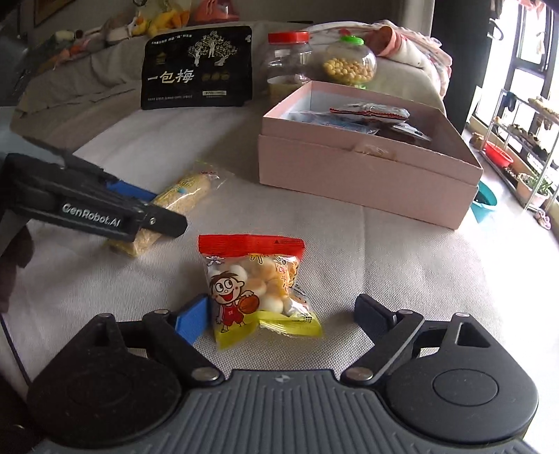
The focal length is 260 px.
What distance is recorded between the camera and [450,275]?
6.90 inches

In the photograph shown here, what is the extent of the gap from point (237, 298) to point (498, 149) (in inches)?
112.20

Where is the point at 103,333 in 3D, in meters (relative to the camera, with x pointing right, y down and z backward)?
(-0.063, 0.034, -0.071)

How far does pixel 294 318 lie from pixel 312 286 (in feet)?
0.12

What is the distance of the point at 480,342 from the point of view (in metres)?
0.06

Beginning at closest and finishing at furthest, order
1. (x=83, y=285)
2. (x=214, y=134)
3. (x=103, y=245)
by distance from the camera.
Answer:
(x=83, y=285) → (x=103, y=245) → (x=214, y=134)

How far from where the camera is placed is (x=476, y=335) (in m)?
0.07

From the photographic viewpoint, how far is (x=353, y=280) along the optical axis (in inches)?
6.81

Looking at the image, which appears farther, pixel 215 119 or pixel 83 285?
pixel 215 119

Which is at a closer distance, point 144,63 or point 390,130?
point 390,130

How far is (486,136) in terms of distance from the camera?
1.98 m

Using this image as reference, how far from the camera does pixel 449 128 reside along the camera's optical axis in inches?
9.83

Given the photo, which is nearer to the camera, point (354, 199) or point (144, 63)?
point (354, 199)

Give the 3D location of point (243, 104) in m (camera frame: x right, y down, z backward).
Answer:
(-0.073, -0.245, -0.439)

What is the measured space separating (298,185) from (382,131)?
0.13m

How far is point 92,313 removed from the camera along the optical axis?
142 mm

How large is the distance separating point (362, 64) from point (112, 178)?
0.36 metres

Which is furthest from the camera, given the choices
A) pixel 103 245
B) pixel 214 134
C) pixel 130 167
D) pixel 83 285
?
pixel 214 134

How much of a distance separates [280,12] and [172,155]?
1099 millimetres

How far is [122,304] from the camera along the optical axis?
5.95 inches

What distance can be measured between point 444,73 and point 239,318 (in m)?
0.63

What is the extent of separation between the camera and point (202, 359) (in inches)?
2.42

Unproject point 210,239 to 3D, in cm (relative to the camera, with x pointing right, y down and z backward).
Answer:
(-4.8, 0.2, -16.9)
